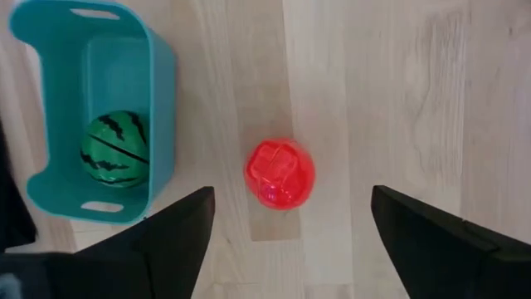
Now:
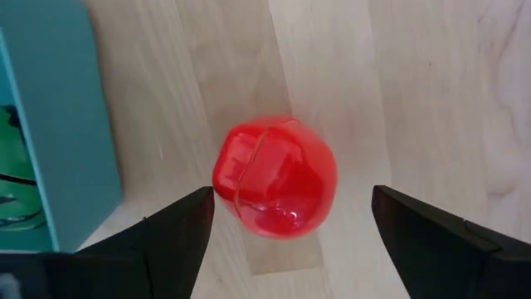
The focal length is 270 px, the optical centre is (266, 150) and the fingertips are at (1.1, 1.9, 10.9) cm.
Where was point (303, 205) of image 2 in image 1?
[295, 189]
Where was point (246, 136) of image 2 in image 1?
[268, 147]
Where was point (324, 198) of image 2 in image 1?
[307, 185]
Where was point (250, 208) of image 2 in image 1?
[266, 186]
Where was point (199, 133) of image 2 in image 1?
[232, 140]
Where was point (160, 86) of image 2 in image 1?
[211, 107]
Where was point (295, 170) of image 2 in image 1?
[293, 170]
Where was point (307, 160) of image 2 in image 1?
[300, 165]
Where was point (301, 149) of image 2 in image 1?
[298, 158]
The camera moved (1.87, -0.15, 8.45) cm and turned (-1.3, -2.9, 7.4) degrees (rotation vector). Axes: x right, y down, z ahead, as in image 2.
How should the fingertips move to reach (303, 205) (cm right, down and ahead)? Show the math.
Match in image 1: (295, 189)
Lens distortion: small
Without the rotation = (295, 189) rotated by (1.3, 2.9, -7.4) degrees = (313, 178)
Parallax in y = 178 - 205 = -27 px
Pixels from centre = 178 - 150 = 28 px
Depth = (focal length · move down - pixels from centre · move ahead) / parallax = (270 · (-0.15) - 28 · 8.45) / (-27) = (-40.5 - 236.6) / (-27) = -277.1 / (-27) = 10.3 cm
Right of the camera = (x - centre x) · depth / focal length = (303 - 266) · 10.3 / 270 = 1.4 cm
Down from the camera = (y - centre y) · depth / focal length = (205 - 150) · 10.3 / 270 = 2.1 cm
From the fingertips = (right, down, depth) - fingertips = (1.4, 2.1, 10.3) - (1.1, 1.9, 10.9) = (0.3, 0.2, -0.6) cm
Between the fingers? yes
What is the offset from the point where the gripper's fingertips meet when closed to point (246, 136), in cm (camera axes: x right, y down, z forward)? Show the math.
Match in image 1: (268, 147)
Lens distortion: small
Without the rotation = (268, 147) rotated by (1.3, 2.9, -7.4) degrees = (281, 140)
Parallax in x = 281 - 246 = 35 px
Pixels from centre = 281 - 266 = 15 px
Depth = (focal length · move right - pixels from centre · move ahead) / parallax = (270 · 1.87 - 15 · 8.45) / 35 = (504.9 - 126.75) / 35 = 378.15 / 35 = 10.8 cm
Right of the camera = (x - centre x) · depth / focal length = (246 - 266) · 10.8 / 270 = -0.8 cm
Down from the camera = (y - centre y) · depth / focal length = (136 - 150) · 10.8 / 270 = -0.6 cm
From the fingertips = (right, down, depth) - fingertips = (-0.8, -0.6, 10.8) - (1.1, 1.9, 10.9) = (-1.9, -2.5, -0.1) cm
Between the fingers? no
